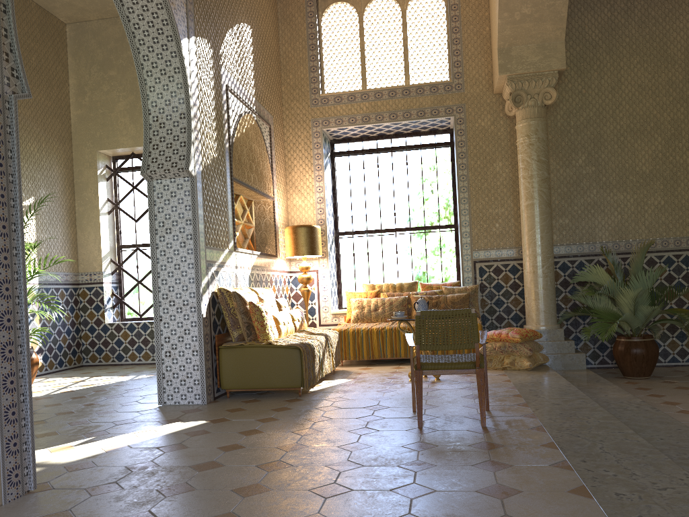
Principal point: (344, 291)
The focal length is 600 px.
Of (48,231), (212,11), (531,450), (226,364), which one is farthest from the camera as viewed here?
(48,231)

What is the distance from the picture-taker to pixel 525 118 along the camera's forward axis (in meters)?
11.3

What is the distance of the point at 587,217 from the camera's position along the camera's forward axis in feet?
39.4

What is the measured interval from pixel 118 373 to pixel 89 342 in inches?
88.0

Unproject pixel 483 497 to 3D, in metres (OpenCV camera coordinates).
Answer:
(0.94, 1.40, 4.04)

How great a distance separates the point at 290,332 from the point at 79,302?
6729mm

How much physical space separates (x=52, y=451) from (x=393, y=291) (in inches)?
303

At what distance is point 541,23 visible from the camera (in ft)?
35.5

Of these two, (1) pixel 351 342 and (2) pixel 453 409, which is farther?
(1) pixel 351 342

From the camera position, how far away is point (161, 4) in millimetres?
7547

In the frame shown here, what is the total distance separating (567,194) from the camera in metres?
12.1

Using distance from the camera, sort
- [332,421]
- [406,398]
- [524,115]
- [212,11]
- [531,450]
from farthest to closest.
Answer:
[524,115], [212,11], [406,398], [332,421], [531,450]

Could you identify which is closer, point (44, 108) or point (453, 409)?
point (453, 409)

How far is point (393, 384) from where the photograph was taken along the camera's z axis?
9.06m

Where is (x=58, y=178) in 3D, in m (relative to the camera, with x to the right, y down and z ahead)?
(-6.39, -2.52, 13.30)

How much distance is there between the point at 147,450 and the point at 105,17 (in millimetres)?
11623

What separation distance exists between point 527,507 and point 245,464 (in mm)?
2416

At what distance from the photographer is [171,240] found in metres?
8.14

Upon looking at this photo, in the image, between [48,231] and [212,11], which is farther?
[48,231]

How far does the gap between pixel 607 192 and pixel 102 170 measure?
11153 millimetres

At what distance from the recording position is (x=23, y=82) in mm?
4794

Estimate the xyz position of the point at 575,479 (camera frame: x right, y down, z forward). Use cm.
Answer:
(168, 136, 432)

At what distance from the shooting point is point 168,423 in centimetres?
699
